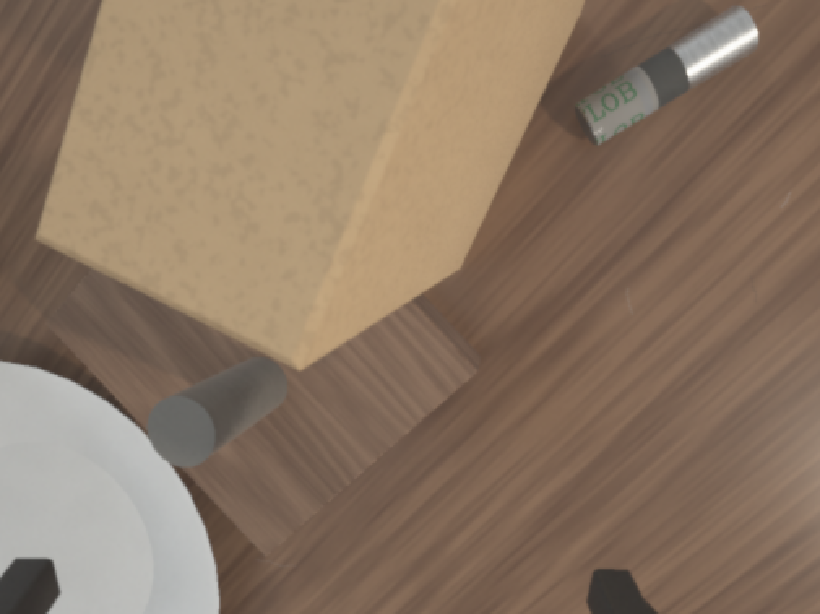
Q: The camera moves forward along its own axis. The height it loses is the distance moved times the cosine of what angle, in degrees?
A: approximately 11°
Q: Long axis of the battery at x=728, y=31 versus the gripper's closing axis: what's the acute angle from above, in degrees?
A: approximately 33°
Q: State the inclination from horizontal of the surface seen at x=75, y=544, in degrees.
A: approximately 0°
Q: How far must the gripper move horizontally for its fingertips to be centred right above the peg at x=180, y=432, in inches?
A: approximately 2 inches
